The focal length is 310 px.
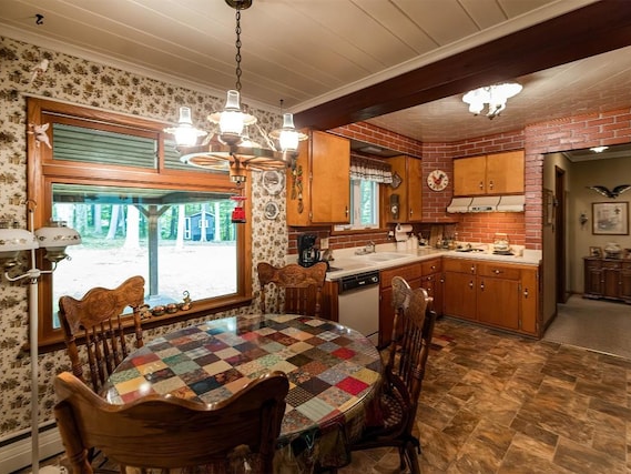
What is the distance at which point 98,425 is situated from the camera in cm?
70

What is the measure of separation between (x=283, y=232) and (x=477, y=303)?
8.74ft

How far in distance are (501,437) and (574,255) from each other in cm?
501

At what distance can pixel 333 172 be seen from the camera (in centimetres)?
315

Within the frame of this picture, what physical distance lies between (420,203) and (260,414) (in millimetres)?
4184

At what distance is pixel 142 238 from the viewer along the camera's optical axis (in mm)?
2496

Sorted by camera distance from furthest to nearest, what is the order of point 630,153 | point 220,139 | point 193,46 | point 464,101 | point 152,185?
1. point 630,153
2. point 464,101
3. point 152,185
4. point 193,46
5. point 220,139

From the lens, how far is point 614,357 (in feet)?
10.1

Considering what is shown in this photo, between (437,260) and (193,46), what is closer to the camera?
(193,46)

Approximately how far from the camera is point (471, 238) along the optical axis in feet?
14.6

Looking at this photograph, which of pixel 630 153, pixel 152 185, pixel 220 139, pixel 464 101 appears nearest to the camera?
pixel 220 139

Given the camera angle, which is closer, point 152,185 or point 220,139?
point 220,139

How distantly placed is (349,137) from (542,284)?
2.84 m

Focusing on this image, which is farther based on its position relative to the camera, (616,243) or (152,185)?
(616,243)

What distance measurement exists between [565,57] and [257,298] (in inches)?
106

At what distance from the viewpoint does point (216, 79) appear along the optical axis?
7.74 feet

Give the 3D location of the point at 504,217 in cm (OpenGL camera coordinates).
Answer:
(252, 27, -413)

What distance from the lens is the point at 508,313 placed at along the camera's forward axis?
368 cm

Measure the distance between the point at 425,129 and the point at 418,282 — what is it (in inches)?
73.2

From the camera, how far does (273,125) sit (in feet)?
9.85

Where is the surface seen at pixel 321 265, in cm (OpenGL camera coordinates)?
(5, -22, -237)

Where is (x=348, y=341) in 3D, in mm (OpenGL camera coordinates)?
(178, -550, -1652)

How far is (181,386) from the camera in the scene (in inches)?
48.2
